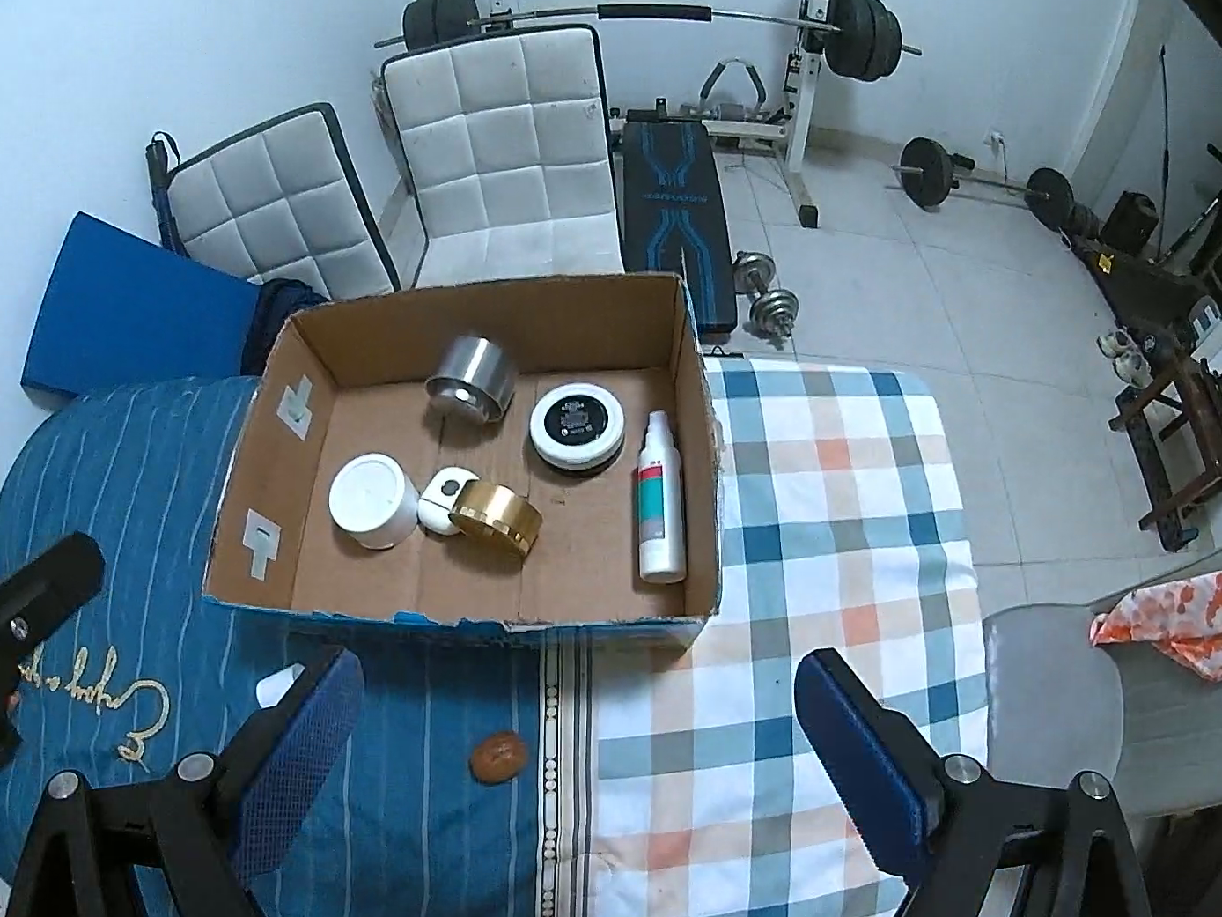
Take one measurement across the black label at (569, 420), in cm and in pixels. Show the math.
Real span ≈ 4.9 cm
Edge pixels: (544, 420), (607, 420)
Apparent span = 607 - 544 = 63 px
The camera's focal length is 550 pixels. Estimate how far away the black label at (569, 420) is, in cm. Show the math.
Depth = focal length × real span / apparent span = 550 × 4.9 / 63 = 42.8 cm
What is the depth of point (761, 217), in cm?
156.3
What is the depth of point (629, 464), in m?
0.427
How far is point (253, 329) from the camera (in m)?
0.843
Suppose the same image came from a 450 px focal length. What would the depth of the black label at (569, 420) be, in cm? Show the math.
Depth = focal length × real span / apparent span = 450 × 4.9 / 63 = 35.0 cm
